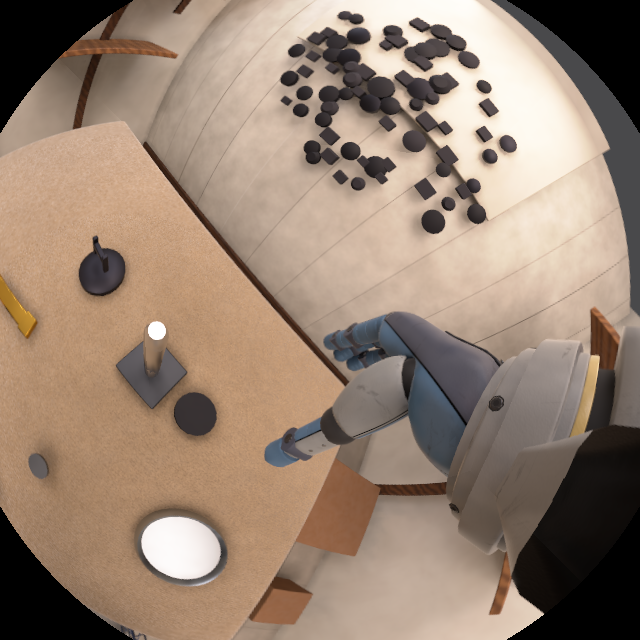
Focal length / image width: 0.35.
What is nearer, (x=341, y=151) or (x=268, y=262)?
(x=341, y=151)

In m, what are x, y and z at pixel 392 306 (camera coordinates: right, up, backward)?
(0.395, 0.074, -1.171)

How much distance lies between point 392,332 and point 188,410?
14.75 inches

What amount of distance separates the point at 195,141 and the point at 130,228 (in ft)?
4.063

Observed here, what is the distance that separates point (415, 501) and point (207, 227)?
220.7 centimetres

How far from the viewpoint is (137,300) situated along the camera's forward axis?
1.099ft

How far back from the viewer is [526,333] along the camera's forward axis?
2.890 ft

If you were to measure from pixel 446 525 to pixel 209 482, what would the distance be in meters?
1.185

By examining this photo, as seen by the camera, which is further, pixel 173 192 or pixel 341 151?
pixel 341 151

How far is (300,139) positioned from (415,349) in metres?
1.182

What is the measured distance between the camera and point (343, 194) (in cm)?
94.1

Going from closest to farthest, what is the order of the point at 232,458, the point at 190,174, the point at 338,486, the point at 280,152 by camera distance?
the point at 232,458
the point at 338,486
the point at 280,152
the point at 190,174

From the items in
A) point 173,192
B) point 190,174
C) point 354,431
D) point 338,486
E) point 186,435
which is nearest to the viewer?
point 354,431

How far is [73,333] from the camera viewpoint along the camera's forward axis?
217 mm

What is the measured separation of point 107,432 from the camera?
0.688 ft

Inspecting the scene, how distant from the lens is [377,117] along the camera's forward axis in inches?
26.15

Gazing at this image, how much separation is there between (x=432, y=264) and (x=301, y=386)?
0.841 m

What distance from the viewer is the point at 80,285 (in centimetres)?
24.6

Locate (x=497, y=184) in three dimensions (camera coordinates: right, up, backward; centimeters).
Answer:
(72.3, 55.2, -58.3)

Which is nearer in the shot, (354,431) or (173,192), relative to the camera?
(354,431)

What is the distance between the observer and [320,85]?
24.86 inches

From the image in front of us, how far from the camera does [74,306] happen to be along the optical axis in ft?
0.750

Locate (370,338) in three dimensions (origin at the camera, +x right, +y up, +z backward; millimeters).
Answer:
(31, -11, -134)
